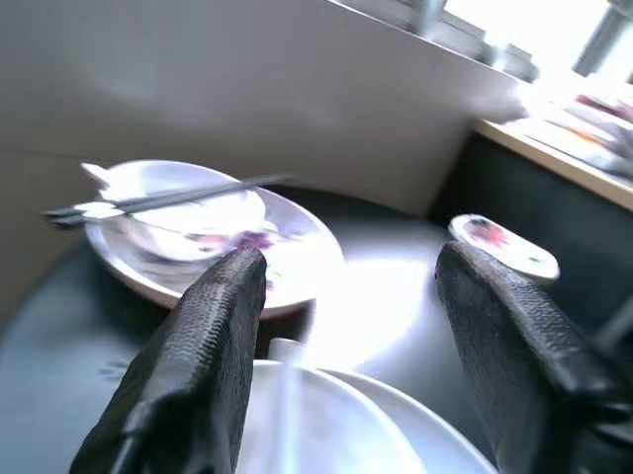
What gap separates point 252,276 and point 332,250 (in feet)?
0.985

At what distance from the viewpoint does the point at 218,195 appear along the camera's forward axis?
37.4 cm

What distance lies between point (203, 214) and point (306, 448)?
222 millimetres

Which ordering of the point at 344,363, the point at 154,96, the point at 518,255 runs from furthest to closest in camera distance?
the point at 518,255 → the point at 154,96 → the point at 344,363

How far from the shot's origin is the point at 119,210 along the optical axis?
303 mm

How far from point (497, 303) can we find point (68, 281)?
0.319 meters

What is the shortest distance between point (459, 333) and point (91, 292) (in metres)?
0.291

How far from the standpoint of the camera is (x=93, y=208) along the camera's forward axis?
29.6 centimetres

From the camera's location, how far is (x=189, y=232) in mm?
323

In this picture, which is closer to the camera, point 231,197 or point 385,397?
point 385,397

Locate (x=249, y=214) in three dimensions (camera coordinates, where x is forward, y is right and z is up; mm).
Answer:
(382, -64, 15)

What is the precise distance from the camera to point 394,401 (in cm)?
26.9

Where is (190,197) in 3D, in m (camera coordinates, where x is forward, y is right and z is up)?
(0.353, -0.112, 0.030)

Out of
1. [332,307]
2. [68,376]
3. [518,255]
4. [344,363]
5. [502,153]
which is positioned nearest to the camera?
[68,376]

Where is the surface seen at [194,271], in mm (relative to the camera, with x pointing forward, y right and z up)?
(319, -98, -33)

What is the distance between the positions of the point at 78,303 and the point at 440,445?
0.872ft

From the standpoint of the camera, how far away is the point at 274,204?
0.427 metres

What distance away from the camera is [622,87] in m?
0.841

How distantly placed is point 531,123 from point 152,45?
77.7cm

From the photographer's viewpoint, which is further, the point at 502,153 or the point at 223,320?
the point at 502,153

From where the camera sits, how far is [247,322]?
7.8 cm

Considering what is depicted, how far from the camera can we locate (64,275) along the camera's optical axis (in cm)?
30.3

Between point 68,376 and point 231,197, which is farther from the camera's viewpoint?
point 231,197
